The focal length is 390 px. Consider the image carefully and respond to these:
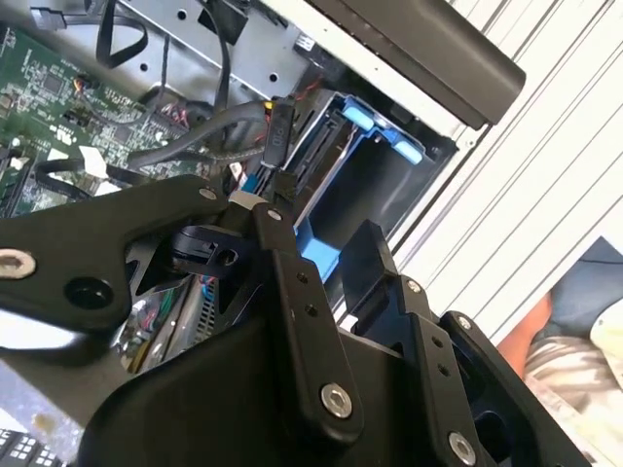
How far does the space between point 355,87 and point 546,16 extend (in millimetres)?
255

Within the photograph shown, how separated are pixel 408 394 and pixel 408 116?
145 millimetres

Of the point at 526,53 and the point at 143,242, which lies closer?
the point at 143,242

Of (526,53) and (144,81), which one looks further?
(526,53)

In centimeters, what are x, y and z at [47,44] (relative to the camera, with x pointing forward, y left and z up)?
(28.8, 20.0, 14.3)

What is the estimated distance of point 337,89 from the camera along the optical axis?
0.681 ft

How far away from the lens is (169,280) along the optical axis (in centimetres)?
10.9

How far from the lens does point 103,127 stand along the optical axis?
30.9cm

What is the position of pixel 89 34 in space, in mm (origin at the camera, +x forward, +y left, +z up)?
(292, 170, 152)

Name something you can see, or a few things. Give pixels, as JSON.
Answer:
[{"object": "black connector", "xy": [276, 127]}]

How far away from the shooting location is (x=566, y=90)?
361 mm

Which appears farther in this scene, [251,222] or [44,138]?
[44,138]

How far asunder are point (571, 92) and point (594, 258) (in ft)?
1.326

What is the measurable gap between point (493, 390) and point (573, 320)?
0.758 metres

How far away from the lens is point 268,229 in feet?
0.360

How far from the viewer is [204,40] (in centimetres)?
22.4

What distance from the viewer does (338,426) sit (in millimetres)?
61

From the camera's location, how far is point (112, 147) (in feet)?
1.033
